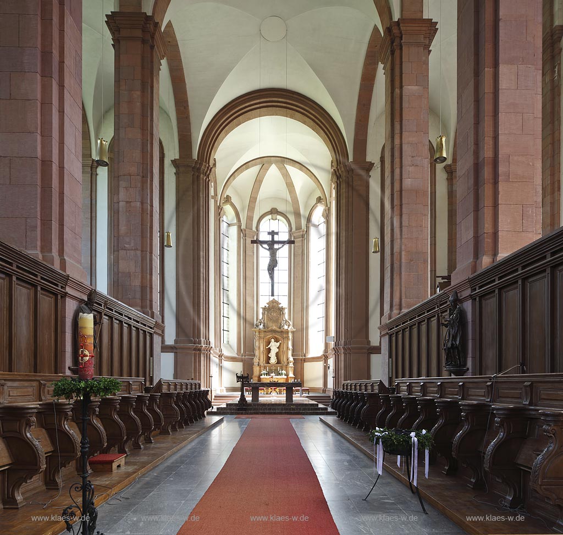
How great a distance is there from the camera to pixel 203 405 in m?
15.4

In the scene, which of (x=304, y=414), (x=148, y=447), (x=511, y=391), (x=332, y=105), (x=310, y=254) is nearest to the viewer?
(x=511, y=391)

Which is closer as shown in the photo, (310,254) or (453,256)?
(453,256)

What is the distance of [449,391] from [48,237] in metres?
4.90

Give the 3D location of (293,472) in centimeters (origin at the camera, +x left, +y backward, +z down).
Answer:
(-14, -680, 226)

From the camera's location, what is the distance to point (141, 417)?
8562 mm

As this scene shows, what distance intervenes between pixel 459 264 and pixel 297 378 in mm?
23441

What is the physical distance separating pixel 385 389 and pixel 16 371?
240 inches

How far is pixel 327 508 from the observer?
16.4 ft

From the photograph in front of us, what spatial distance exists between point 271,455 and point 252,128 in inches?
766

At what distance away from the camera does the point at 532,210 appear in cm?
761

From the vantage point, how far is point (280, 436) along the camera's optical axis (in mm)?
10852

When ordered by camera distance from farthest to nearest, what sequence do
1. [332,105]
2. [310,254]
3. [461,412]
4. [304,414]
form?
[310,254], [332,105], [304,414], [461,412]

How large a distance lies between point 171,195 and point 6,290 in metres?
15.5

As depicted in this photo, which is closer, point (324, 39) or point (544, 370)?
point (544, 370)

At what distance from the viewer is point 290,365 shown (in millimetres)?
30344

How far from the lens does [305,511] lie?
4910 mm

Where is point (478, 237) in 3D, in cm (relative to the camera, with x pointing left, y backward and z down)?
(-250, -782, -38)

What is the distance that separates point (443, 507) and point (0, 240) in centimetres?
446

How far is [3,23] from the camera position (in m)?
7.41

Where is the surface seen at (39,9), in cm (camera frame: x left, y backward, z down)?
(294, -747, -313)

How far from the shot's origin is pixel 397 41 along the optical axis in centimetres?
1295

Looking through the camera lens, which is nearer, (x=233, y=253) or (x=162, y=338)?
(x=162, y=338)
